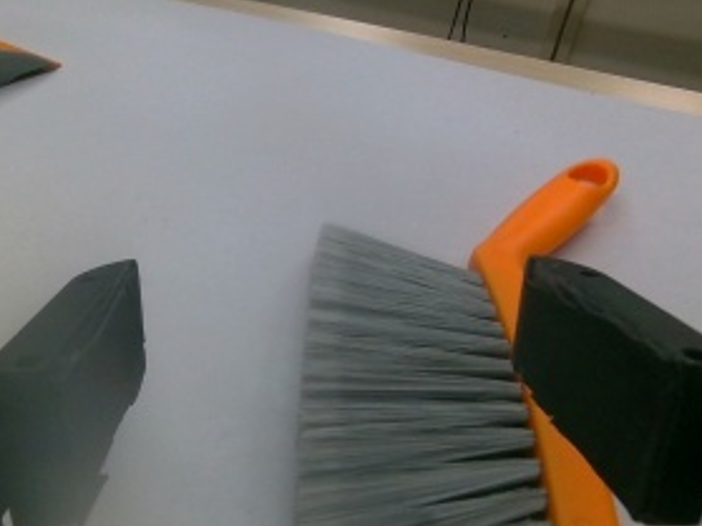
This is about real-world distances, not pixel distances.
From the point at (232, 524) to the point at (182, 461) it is 2.3 cm.
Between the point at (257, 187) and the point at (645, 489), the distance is 21.0 cm.
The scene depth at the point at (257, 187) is 25.6 cm.
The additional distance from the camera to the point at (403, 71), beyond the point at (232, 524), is 24.1 cm.
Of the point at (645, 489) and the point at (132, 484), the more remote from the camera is the point at (132, 484).
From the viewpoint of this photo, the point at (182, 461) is 14.9 cm away.
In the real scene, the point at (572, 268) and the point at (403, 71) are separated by 31.3 cm, point to point.
